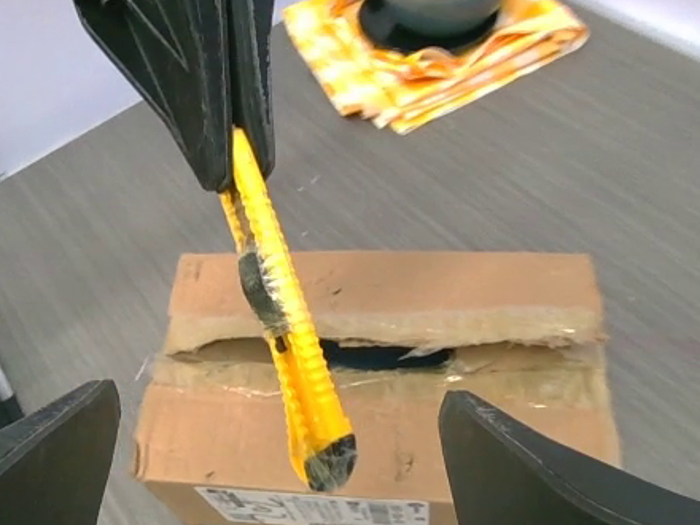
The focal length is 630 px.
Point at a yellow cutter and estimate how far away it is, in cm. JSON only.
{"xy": [322, 441], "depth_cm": 20.1}
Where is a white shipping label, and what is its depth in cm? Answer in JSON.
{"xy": [264, 508], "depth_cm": 37.2}
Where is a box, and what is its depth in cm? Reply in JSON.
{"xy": [414, 325], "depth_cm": 36.4}
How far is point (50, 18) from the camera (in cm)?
65.9
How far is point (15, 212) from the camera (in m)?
0.649
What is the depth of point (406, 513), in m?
0.346
